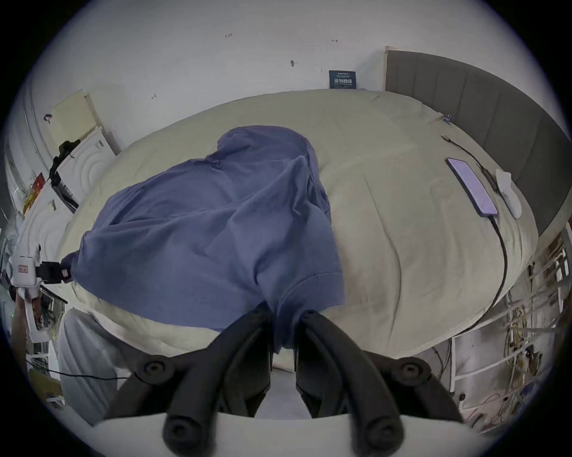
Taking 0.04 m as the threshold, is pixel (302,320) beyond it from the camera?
yes
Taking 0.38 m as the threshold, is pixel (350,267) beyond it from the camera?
no
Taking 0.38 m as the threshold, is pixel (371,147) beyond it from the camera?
no
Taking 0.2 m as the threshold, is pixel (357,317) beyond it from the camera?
no
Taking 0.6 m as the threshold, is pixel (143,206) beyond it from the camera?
no
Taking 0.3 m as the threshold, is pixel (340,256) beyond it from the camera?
no
